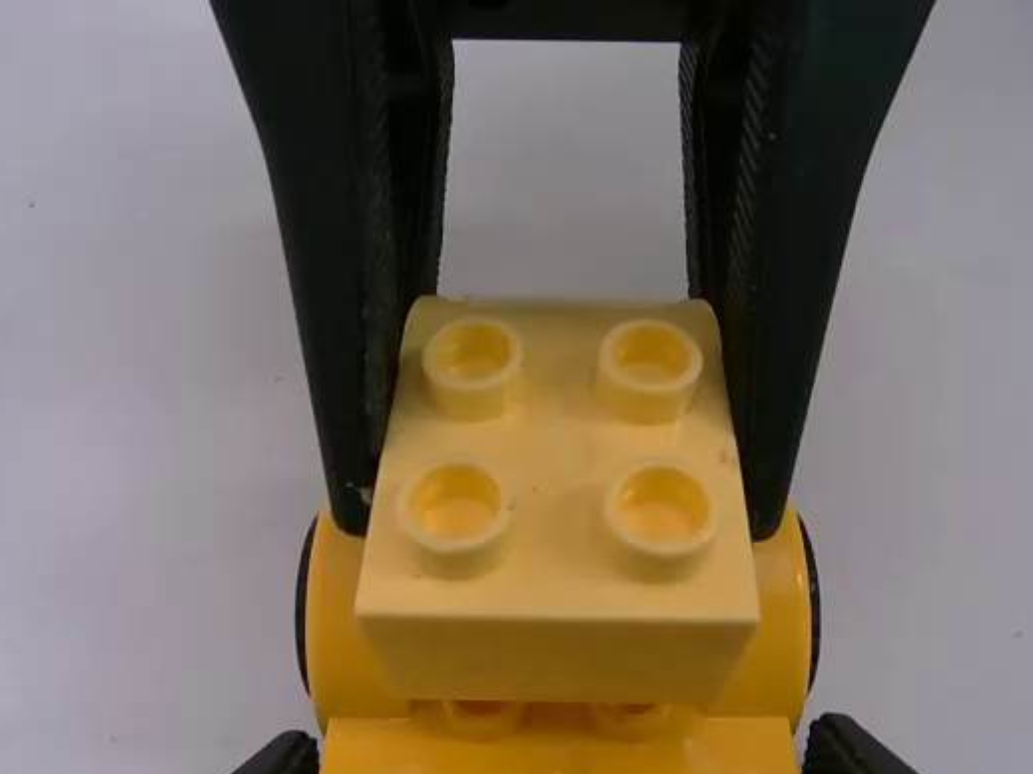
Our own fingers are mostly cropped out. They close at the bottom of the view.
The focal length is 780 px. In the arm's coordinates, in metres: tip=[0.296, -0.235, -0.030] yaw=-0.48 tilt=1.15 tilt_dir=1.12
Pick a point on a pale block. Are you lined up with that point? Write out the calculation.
Pale block: pixel (559, 469)
Where the gripper would land if lowered straight down: (553, 768)
Offset right in the picture ≈ 0.003 m
Offset up in the picture ≈ 0.013 m
Picture right, in the arm's axes = (cos(yaw), sin(yaw)) = (cos(-0.48), sin(-0.48)) = (0.887, -0.462)
Picture up, in the arm's axes = (-sin(yaw), cos(yaw)) = (0.462, 0.887)
Move = offset right × picture right + offset up × picture up = 0.003 × (0.887, -0.462) + 0.013 × (0.462, 0.887) = (0.009, 0.010) m
Goal = tip + move = (0.296, -0.235) + (0.009, 0.010) = (0.305, -0.225) m
Length of the move = √(0.009² + 0.010²) = 0.013 m
Lined up (within 0.02 m)? 0.013 < 0.02, so yes
